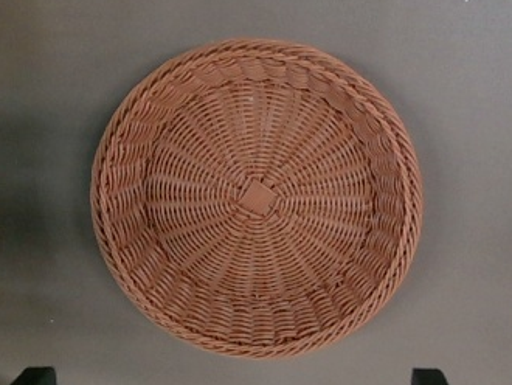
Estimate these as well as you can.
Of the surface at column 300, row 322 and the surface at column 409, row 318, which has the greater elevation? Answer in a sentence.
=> Of the surface at column 300, row 322 and the surface at column 409, row 318, the surface at column 300, row 322 is higher.
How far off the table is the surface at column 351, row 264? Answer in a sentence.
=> Relative to the table, the height of the surface at column 351, row 264 is 2 cm.
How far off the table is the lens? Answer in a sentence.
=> The camera is 56 cm above the table.
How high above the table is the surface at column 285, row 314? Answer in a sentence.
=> Measured up from the table, the surface at column 285, row 314 is at 3 cm.
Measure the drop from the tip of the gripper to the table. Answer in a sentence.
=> To bring its tips level with the table, the hand must descend 42 cm.
